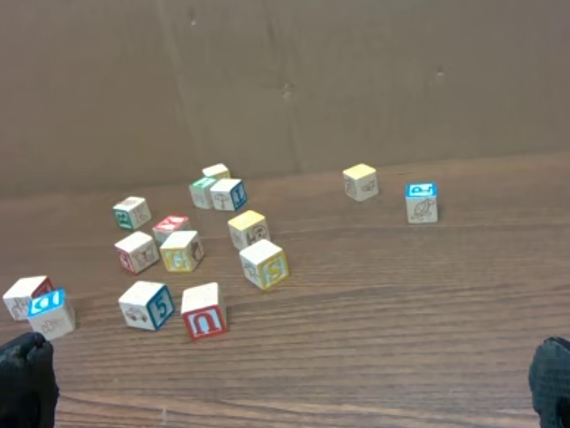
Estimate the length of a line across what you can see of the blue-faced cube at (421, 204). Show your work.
Real size ≈ 4.0 cm
Edge pixels: (421, 183), (421, 222)
Size in the image = 222 - 183 = 39 px
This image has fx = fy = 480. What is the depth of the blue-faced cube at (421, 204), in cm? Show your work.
Depth = focal length * real size / size in the image = 480 * 4.0 / 39 = 49.2 cm
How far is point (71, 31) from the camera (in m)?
0.641
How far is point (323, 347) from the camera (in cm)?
35.3
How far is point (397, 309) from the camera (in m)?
0.375
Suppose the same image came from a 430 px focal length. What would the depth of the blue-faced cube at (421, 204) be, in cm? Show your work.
Depth = focal length * real size / size in the image = 430 * 4.0 / 39 = 44.1 cm
